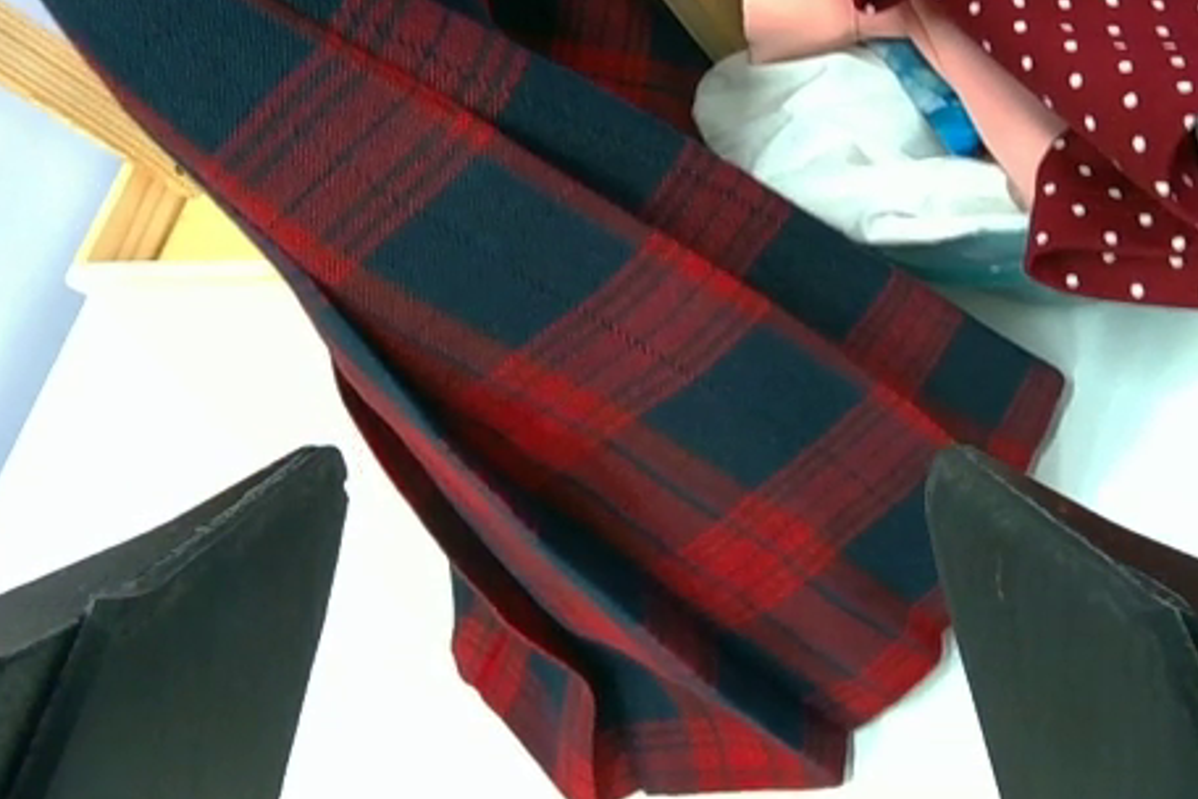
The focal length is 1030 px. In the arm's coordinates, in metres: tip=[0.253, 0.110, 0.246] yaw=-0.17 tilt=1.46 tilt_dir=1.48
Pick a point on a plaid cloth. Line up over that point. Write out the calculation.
Plaid cloth: at (663, 408)
Going straight down, the gripper lands at: (1047, 739)
Gap right in the image ≈ -0.044 m
Gap up in the image ≈ 0.059 m
Image right, in the arm's axes = (cos(yaw), sin(yaw)) = (cos(-0.17), sin(-0.17)) = (0.986, -0.169)
Image up, in the arm's axes = (-sin(yaw), cos(yaw)) = (0.169, 0.986)
Move = gap right · image right + gap up · image up = -0.044 · (0.986, -0.169) + 0.059 · (0.169, 0.986) = (-0.033, 0.066) m
Goal = tip + move = (0.253, 0.110) + (-0.033, 0.066) = (0.220, 0.176) m
Distance to move = √((-0.033)² + 0.066²) = 0.074 m
Lined up before the move (within 0.02 m)? 0.074 ≥ 0.02, so no
